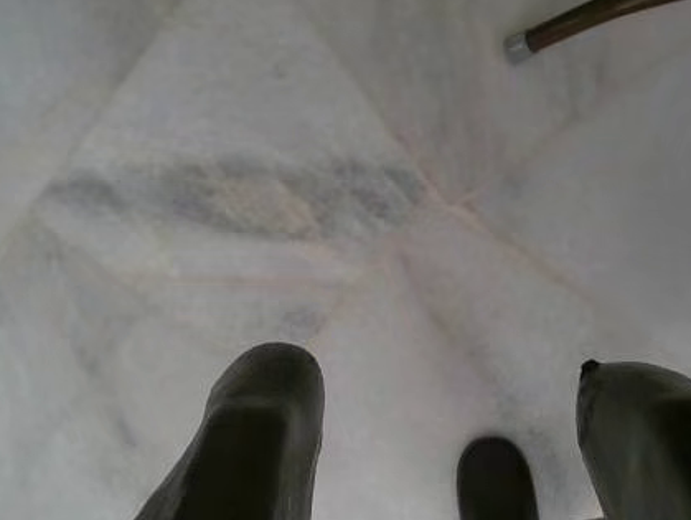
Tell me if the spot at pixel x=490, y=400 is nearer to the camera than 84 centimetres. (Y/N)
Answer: Y
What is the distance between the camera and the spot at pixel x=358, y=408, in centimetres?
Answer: around 63.4 centimetres
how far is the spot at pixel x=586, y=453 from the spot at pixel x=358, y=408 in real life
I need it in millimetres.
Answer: around 550 millimetres
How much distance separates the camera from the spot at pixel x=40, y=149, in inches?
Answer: around 28.3 inches
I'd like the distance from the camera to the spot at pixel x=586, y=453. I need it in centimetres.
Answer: around 9.5 centimetres
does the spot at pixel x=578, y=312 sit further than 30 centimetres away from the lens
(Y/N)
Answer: Y
